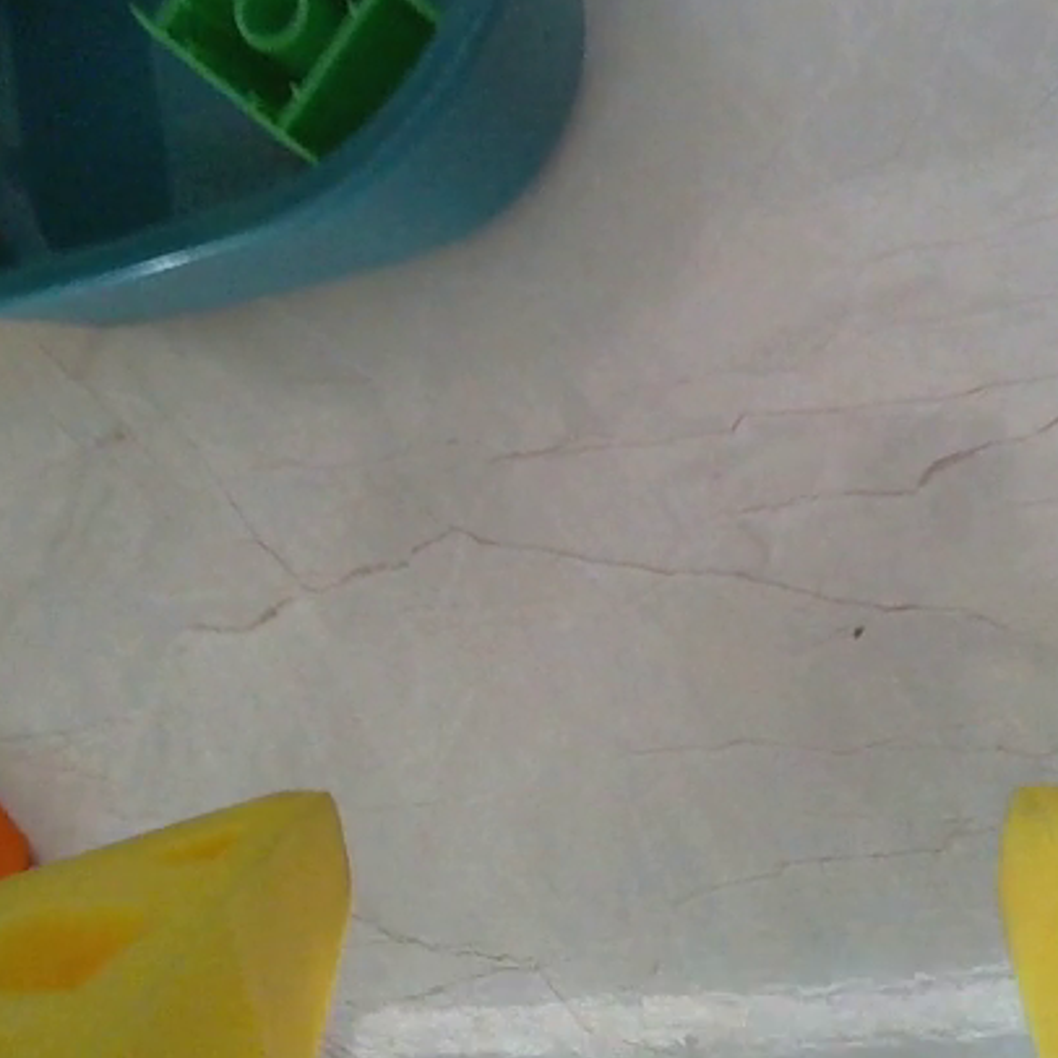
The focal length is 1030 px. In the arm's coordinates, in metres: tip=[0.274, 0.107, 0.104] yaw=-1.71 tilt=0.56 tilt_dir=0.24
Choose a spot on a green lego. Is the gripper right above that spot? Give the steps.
Green lego: pixel (285, 16)
Where the gripper would land: (787, 676)
Offset right in the image ≈ -0.076 m
Offset up in the image ≈ 0.113 m
Image right, in the arm's axes = (cos(yaw), sin(yaw)) = (cos(-1.71), sin(-1.71)) = (-0.139, -0.990)
Image up, in the arm's axes = (-sin(yaw), cos(yaw)) = (0.990, -0.139)
Move = offset right × image right + offset up × image up = -0.076 × (-0.139, -0.990) + 0.113 × (0.990, -0.139) = (0.122, 0.060) m
Target = tip + move = (0.274, 0.107) + (0.122, 0.060) = (0.396, 0.167) m
Distance to move = √(0.122² + 0.060²) = 0.136 m
Lined up (within 0.02 m)? 0.136 ≥ 0.02, so no
